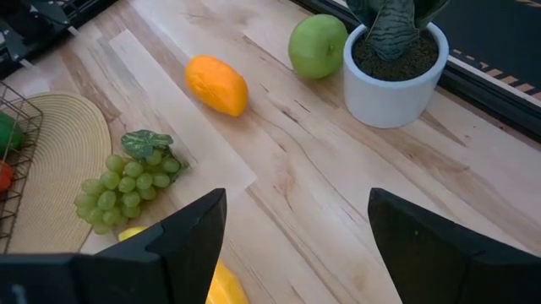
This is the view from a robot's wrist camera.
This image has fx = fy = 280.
Query: If pixels are streamed from the bottom row upward, does the orange-yellow fruit at x=216, y=84 arrive before the green apple?
A: no
B: yes
Result: B
Query: Which direction, right or left, is a sideways-moving arm going if it passes over the orange-yellow fruit at x=216, y=84 before the green apple?
A: right
B: left
Result: A
Query: With x increasing rightward in the image, would sorting the list [the orange-yellow fruit at x=216, y=84, the green apple] by ascending x leave it unchanged?
A: yes
B: no
Result: A
